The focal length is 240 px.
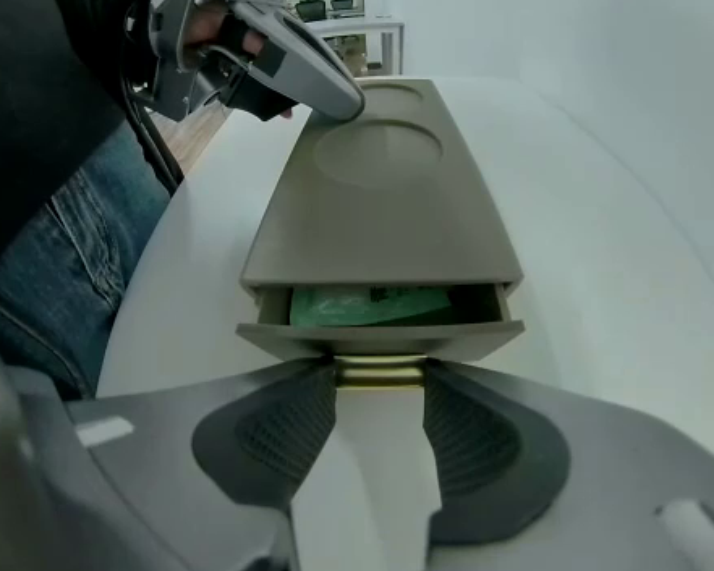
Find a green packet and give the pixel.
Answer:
[366,308]

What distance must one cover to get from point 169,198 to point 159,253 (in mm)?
85

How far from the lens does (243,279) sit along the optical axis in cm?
11.5

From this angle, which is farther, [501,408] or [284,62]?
[284,62]

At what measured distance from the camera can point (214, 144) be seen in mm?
301

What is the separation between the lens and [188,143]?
2072 millimetres

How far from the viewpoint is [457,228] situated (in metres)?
0.100

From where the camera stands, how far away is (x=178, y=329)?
168mm

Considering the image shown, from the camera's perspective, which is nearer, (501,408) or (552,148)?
(501,408)

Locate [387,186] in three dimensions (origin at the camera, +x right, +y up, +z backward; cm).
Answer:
(1.5, 5.1, -11.8)

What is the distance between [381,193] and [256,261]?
68 mm

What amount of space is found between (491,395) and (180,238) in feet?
0.888

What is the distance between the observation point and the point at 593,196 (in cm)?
17.8

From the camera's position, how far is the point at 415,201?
0.363ft

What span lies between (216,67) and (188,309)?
18.6cm

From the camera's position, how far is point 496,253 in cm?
9.1

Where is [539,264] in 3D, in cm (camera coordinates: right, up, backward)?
(13.8, 1.2, -15.5)

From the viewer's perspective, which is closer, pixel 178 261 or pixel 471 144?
pixel 178 261
